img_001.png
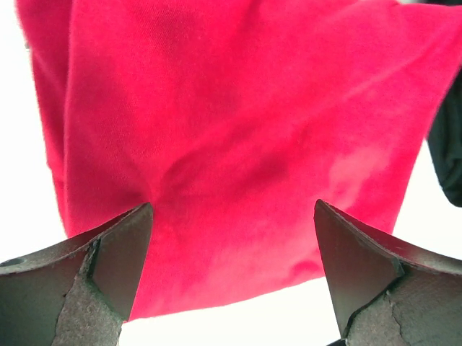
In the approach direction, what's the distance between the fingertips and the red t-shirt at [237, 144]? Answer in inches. 1 in.
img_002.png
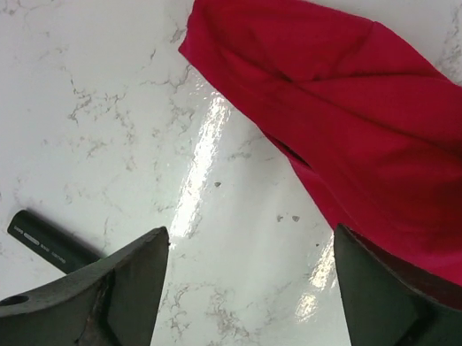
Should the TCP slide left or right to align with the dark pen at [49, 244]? Left.
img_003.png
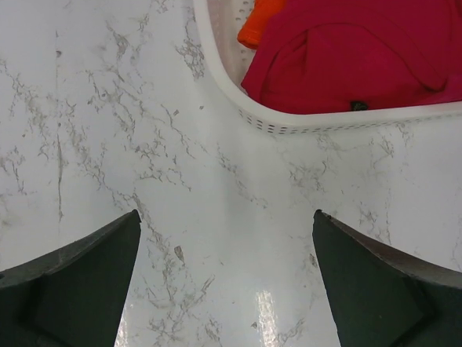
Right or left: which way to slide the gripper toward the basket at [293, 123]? Right.
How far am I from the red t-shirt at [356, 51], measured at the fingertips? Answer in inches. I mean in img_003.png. 8 in.
